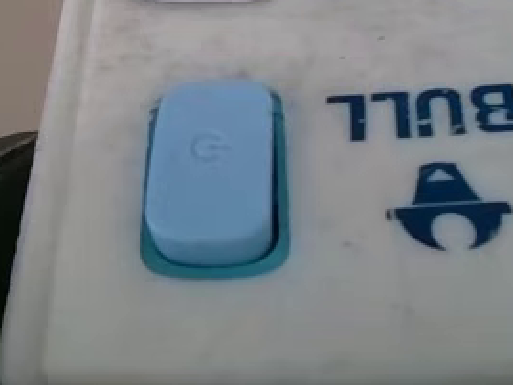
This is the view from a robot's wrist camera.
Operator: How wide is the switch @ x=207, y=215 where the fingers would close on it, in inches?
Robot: 0.5 in.
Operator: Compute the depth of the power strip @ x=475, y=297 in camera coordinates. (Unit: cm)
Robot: 6.4 cm.
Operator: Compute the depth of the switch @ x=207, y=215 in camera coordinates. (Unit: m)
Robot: 0.068 m.
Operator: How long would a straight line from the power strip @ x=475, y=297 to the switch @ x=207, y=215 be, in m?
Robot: 0.024 m.
